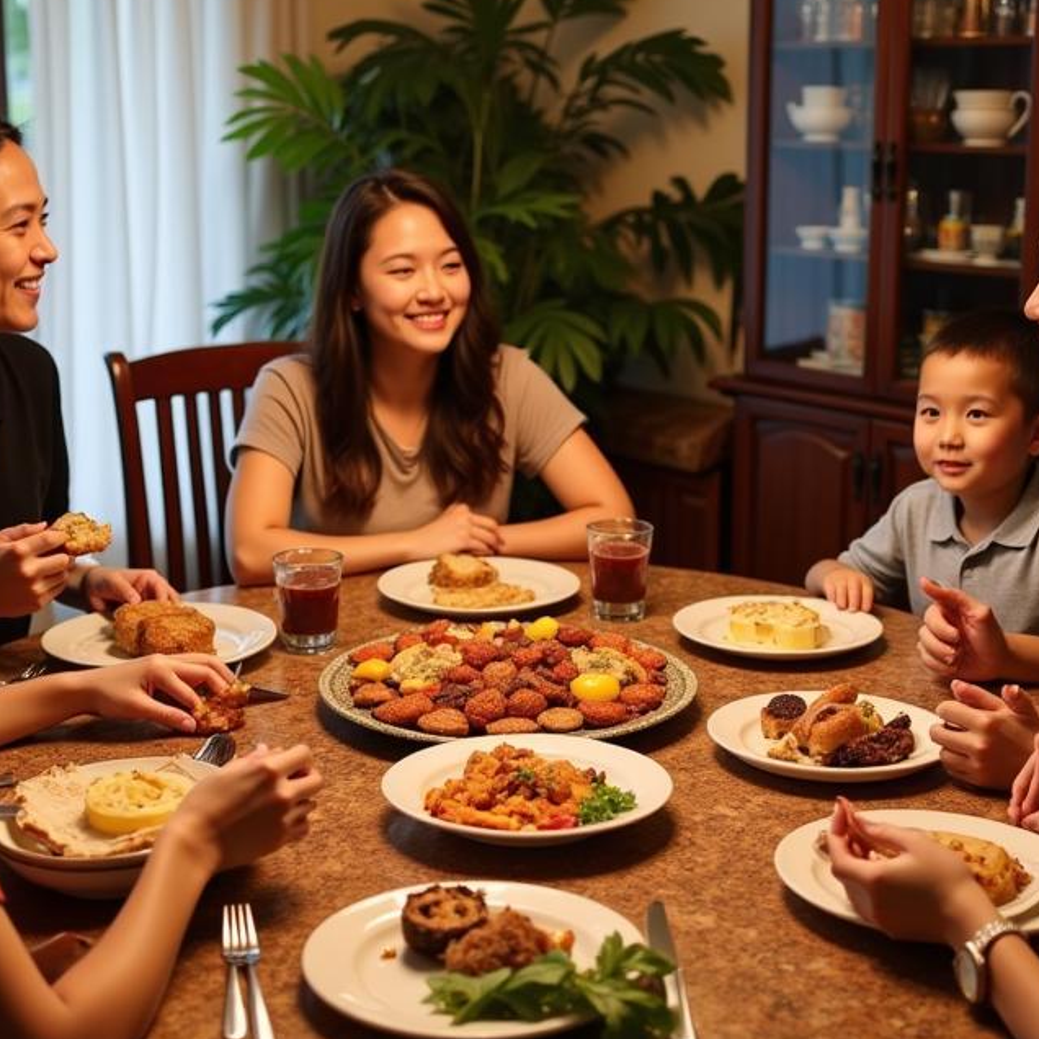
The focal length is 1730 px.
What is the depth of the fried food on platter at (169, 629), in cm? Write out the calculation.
Edges: (110, 630), (214, 626)
Actual span ≈ 12.9 cm
Apparent span = √((214 − 110)² + (630 − 626)²) = 104 px
Distance from the camera = focal length × actual span ÷ apparent span = 1730 × 12.9 ÷ 104 = 214.6 cm
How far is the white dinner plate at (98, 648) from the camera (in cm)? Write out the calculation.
Edges: (41, 635), (277, 634)
Actual span ≈ 30.3 cm
Apparent span = √((277 − 41)² + (635 − 634)²) = 236 px
Distance from the camera = focal length × actual span ÷ apparent span = 1730 × 30.3 ÷ 236 = 222.1 cm
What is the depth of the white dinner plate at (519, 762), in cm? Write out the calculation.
Edges: (379, 790), (672, 790)
Actual span ≈ 29.2 cm
Apparent span = 672 − 379 = 293 px
Distance from the camera = focal length × actual span ÷ apparent span = 1730 × 29.2 ÷ 293 = 172.4 cm
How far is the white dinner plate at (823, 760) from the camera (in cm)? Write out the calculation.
Edges: (707, 731), (933, 718)
Actual span ≈ 24.1 cm
Apparent span = √((933 − 707)² + (731 − 718)²) = 226 px
Distance from the camera = focal length × actual span ÷ apparent span = 1730 × 24.1 ÷ 226 = 184.5 cm
